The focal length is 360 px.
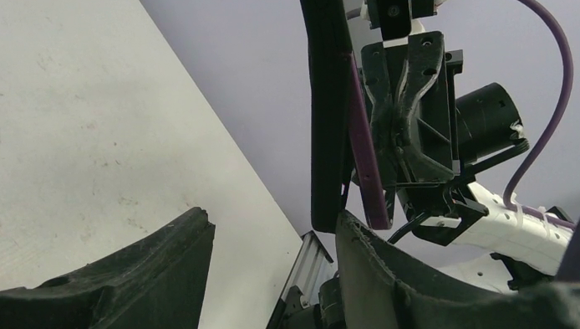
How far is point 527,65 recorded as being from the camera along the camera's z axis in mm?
699

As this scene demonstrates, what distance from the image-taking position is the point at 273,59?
0.762 meters

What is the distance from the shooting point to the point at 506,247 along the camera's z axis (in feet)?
1.325

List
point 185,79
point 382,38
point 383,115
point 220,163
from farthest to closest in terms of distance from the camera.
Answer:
point 185,79 > point 220,163 > point 382,38 > point 383,115

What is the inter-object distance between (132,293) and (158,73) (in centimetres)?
64.3

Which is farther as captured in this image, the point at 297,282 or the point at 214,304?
the point at 297,282

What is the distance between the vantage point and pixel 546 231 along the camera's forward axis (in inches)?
15.83

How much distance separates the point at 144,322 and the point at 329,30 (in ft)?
0.317

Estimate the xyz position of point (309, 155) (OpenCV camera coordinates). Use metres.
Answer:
(0.043, -0.020, 0.796)

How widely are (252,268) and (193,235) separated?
48.9cm

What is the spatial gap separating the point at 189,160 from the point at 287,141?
0.864ft

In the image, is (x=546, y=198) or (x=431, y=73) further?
(x=546, y=198)

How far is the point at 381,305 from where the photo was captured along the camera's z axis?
7.3cm

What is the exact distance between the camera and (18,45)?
420 mm

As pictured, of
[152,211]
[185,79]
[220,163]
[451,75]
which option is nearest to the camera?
[451,75]

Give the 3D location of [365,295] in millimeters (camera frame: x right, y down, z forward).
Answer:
(18, 32, 86)

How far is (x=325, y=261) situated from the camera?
32.64 inches

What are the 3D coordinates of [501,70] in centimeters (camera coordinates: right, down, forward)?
(41.0, -18.2, 71.0)

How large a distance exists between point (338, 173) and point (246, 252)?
486 mm

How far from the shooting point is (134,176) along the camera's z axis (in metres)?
0.467

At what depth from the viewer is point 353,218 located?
0.411ft

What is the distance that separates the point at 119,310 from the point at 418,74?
0.674 ft

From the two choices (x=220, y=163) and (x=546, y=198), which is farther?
(x=546, y=198)
